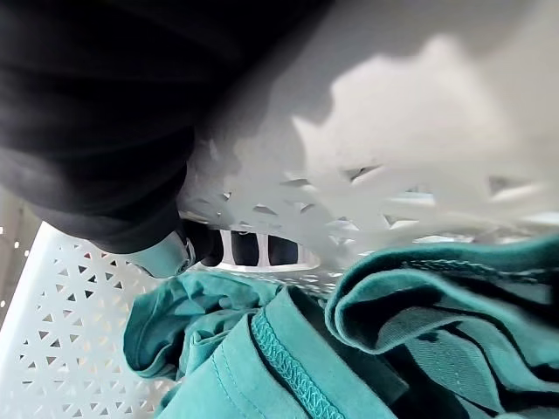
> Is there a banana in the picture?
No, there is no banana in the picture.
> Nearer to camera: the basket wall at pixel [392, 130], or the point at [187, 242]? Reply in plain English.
The basket wall at pixel [392, 130] is closer.
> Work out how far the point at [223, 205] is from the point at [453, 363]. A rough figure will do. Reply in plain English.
Looks like 9 cm.
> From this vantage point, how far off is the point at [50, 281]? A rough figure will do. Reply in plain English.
The depth is 16 cm.
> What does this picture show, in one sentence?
A close-up view of crumpled teal fabric with visible stitching against white surfaces with triangular holes, with a dark ribbed object at the upper left.
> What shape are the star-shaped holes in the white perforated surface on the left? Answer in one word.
Triangular
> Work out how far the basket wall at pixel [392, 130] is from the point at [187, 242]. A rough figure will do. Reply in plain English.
Close to 8 cm.
